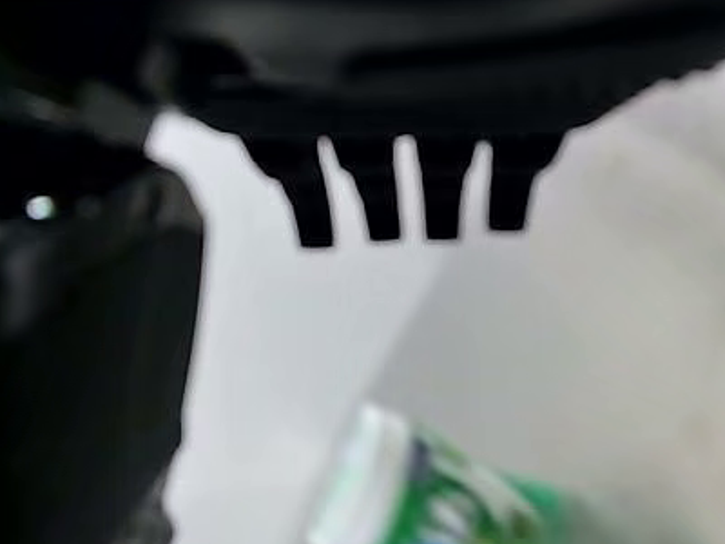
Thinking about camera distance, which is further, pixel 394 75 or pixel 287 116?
pixel 287 116

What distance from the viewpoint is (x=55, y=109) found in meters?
0.08

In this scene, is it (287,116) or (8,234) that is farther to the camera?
(287,116)

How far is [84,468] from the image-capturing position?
7.3cm

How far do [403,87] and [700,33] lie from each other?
3.7cm

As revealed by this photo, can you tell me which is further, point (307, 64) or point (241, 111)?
point (241, 111)

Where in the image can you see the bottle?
(443, 519)

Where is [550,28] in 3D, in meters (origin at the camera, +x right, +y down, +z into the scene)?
(0.020, -0.027, 0.056)

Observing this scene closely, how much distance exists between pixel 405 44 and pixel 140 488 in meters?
0.07

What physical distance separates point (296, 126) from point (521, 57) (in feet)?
0.16

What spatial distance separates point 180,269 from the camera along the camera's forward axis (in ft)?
0.26

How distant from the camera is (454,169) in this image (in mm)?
134

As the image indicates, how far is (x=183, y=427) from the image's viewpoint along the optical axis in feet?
0.30

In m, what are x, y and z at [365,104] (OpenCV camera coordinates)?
(0.001, -0.026, 0.084)

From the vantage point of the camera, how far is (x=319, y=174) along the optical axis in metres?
0.13

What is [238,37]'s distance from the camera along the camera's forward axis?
2.51 inches

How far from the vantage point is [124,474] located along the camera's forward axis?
0.08 meters

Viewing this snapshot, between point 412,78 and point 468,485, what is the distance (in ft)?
0.51
